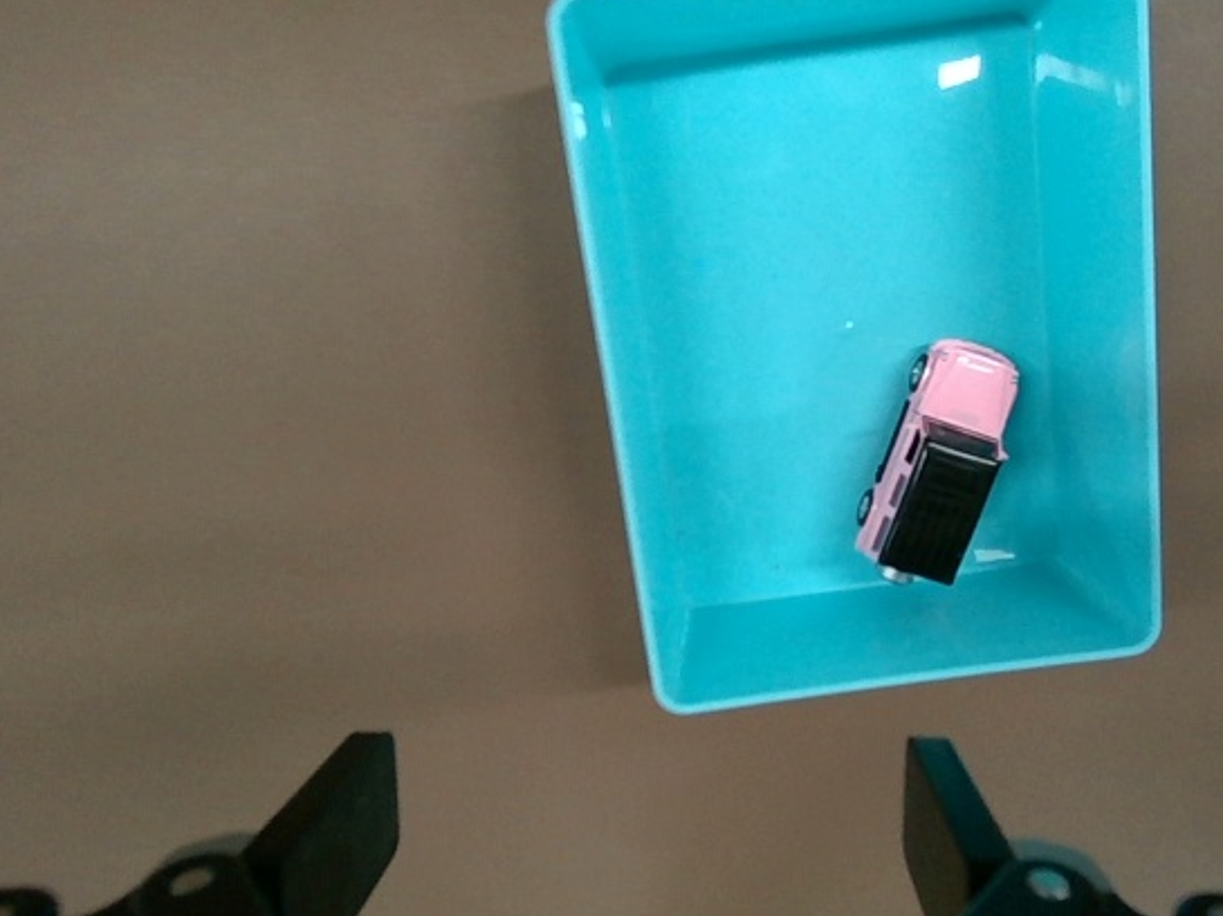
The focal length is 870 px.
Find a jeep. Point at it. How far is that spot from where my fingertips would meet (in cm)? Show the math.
Where the fingertips would meet: at (659, 757), depth ≈ 16.4 cm
Jeep: at (939, 463), depth ≈ 43.7 cm
Forward = object depth - fingertip depth = 43.7 - 16.4 = 27.3 cm
Right of the fingertips ≈ 12.3 cm
Down from the fingertips ≈ -4.9 cm
Distance = sqrt(forward^2 + right^2 + down^2) = sqrt(27.3^2 + 12.3^2 + (-4.9)^2) = 30.3 cm
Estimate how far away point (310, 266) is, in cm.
45.9
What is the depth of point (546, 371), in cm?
47.4
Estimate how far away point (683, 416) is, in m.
0.483
